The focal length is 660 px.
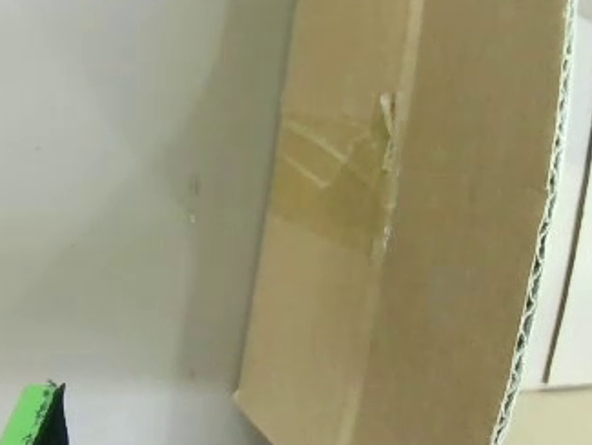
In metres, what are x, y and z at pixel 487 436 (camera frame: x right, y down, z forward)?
(0.038, 0.040, 0.119)

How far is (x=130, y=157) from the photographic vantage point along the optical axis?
284 mm

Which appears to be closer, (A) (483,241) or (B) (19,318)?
(A) (483,241)

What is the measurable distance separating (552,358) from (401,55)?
288 millimetres

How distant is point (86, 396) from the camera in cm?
29.1

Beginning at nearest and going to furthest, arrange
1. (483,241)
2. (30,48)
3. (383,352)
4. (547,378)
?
(483,241), (383,352), (30,48), (547,378)

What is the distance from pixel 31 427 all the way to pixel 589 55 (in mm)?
401

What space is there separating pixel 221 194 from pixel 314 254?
64mm

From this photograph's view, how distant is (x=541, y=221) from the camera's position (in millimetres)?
117

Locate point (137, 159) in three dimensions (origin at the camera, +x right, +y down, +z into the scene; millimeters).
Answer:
(-69, -28, 285)

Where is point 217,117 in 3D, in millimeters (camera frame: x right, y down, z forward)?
(-35, -48, 298)

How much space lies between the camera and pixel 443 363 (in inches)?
5.87

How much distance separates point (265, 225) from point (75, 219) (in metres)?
0.090

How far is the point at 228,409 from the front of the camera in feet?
1.067

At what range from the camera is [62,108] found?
0.267 meters

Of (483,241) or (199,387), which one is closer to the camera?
(483,241)

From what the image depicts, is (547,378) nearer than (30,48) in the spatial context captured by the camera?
No

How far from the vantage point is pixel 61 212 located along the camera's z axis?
0.898 feet

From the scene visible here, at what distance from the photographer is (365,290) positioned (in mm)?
224

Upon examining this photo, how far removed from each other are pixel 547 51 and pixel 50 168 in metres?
0.213

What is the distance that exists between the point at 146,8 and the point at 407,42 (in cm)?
12.5

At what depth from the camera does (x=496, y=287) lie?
0.429 feet

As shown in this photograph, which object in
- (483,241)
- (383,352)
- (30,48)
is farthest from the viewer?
(30,48)
